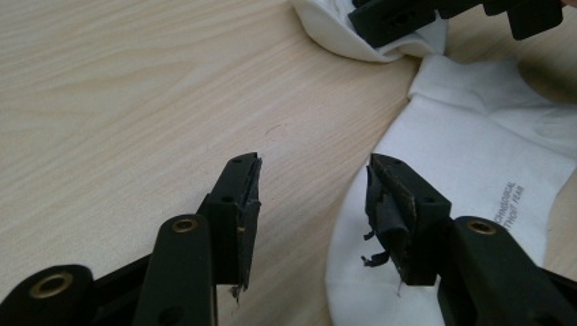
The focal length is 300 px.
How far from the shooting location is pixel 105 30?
164 mm

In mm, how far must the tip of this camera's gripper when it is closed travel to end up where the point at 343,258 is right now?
32

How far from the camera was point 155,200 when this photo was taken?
0.119 metres

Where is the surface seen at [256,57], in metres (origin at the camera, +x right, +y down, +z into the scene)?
(-0.018, -0.060, 0.166)

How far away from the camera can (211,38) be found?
6.70 inches

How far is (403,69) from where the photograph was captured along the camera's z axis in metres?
0.174

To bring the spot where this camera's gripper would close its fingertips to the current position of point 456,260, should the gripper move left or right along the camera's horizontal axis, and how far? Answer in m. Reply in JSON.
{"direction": "right", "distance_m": 0.028}

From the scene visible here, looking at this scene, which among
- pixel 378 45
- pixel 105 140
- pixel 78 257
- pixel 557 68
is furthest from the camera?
pixel 557 68

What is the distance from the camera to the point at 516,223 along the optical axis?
13.1 centimetres

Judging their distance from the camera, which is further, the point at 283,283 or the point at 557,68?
the point at 557,68

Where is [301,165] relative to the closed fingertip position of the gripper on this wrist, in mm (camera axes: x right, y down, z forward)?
(-4, -7, 21)

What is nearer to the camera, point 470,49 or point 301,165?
point 301,165

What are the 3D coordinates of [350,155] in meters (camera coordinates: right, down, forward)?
(0.029, -0.004, 0.140)

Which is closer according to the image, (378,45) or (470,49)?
(378,45)

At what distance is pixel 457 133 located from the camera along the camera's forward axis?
0.153 metres

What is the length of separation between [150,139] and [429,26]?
0.531 feet

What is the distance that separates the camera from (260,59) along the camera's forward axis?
166 millimetres

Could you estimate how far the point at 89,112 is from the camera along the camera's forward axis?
0.137 metres

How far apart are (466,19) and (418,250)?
0.205 metres

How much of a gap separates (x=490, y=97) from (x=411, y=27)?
6.4 centimetres

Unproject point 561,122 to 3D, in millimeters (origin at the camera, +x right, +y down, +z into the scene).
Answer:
(154, -23, 165)

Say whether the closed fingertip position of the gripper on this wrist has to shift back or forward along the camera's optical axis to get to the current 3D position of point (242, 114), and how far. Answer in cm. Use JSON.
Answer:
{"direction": "forward", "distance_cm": 3.2}

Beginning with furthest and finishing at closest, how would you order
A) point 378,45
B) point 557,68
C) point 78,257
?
point 557,68, point 378,45, point 78,257

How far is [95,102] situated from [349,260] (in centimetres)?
13.6

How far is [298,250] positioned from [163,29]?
0.478 feet

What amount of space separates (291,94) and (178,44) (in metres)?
0.071

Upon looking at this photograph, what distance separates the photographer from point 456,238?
0.215ft
